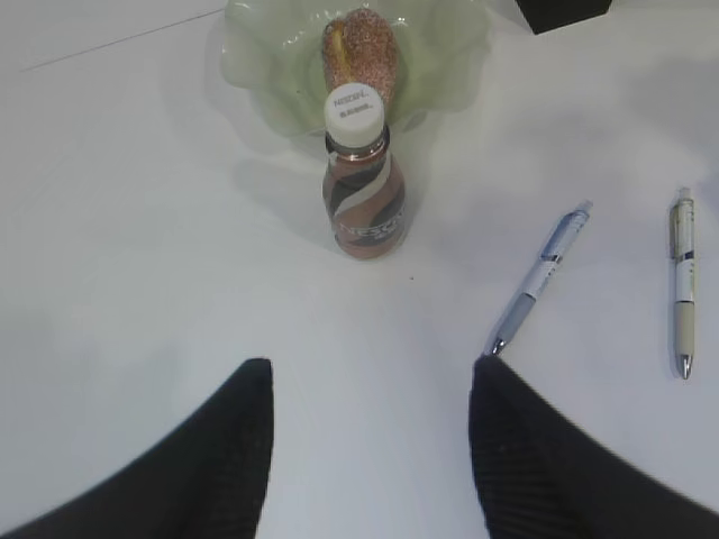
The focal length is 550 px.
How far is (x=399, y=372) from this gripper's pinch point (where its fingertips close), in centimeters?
28.7

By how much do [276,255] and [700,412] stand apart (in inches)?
12.69

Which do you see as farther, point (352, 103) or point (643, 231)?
point (643, 231)

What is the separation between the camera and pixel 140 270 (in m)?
0.445

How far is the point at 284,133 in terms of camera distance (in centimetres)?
43.1

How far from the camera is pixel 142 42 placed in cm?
53.2

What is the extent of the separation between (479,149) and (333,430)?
254 mm

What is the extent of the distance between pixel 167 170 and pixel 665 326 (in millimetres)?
412

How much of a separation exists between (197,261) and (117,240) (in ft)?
0.233

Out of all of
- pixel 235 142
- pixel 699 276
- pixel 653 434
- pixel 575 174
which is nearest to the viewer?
pixel 653 434

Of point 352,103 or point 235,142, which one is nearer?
point 352,103

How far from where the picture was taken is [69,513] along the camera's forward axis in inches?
2.58

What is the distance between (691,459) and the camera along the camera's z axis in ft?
1.207

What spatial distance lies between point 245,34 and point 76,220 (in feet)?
0.692

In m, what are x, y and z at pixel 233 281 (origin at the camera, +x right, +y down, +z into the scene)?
(-0.101, 0.024, 0.436)

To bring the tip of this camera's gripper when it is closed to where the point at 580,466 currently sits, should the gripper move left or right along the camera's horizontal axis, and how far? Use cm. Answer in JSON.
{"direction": "right", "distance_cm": 2.8}

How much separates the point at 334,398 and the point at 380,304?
0.251 feet

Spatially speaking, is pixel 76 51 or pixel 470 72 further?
pixel 76 51

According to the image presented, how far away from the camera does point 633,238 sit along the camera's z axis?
0.428 meters

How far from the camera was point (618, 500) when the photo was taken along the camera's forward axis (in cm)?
6.9

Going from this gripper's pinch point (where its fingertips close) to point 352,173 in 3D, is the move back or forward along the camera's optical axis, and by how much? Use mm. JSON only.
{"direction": "forward", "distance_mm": 204}

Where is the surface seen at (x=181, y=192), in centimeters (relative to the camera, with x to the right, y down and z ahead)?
(-15.2, -5.0, 46.8)

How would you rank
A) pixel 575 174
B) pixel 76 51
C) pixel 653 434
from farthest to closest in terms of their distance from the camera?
1. pixel 76 51
2. pixel 575 174
3. pixel 653 434

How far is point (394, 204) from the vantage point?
36.5 centimetres

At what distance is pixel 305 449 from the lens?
1.266 ft

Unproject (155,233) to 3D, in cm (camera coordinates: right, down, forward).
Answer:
(-16.9, -1.5, 45.6)

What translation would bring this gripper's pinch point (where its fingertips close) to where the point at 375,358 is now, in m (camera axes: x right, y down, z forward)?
(0.009, 0.047, 0.285)
